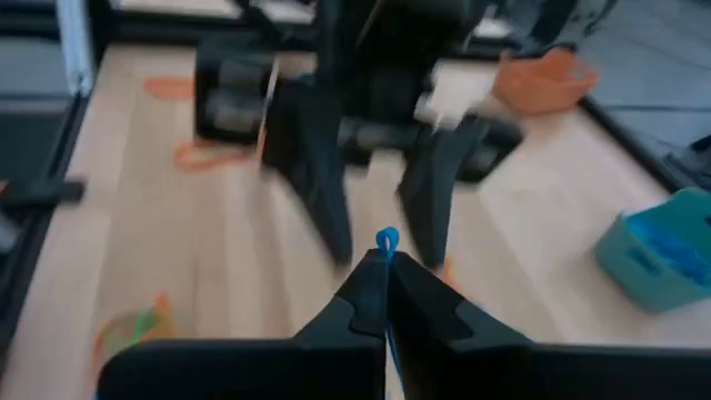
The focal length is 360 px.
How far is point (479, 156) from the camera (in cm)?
22.5
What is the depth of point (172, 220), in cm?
32.2
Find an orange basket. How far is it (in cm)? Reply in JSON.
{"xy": [541, 85], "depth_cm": 51.8}
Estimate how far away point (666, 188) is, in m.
0.502
